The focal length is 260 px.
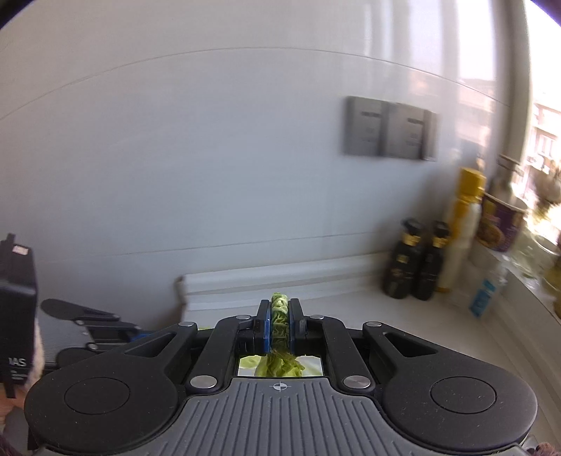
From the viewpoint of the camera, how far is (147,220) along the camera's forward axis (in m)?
0.376

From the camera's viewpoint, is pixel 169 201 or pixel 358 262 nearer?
pixel 169 201

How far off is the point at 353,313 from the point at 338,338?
38.8 centimetres

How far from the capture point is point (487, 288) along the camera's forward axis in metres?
0.364

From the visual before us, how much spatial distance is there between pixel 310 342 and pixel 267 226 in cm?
33.8

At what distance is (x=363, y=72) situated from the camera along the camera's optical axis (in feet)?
1.017

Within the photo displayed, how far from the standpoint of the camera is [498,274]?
345 mm

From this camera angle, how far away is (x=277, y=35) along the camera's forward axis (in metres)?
0.268

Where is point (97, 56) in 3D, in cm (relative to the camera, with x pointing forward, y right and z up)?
(22.5, -26.5, 26.7)

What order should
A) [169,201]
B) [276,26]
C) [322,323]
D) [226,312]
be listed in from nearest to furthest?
[322,323]
[276,26]
[169,201]
[226,312]

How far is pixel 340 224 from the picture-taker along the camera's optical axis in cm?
44.1

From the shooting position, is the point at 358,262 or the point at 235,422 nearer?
the point at 235,422

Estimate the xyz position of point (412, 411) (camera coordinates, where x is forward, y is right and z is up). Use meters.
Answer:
(0.042, 0.028, -0.036)

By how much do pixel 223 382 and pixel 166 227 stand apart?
0.379 m

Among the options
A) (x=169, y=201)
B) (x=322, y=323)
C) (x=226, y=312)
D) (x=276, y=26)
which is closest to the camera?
(x=322, y=323)

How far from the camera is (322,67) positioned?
0.301 metres

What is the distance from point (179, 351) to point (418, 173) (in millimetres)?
466

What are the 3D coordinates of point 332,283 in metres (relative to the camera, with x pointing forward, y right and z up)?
(0.486, 0.093, -0.076)

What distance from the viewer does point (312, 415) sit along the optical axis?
0.149ft

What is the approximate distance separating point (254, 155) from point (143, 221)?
0.672 ft

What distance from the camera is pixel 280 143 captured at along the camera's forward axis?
0.354 m

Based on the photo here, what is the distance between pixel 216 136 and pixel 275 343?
31.2 centimetres

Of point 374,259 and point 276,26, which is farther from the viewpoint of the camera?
point 374,259
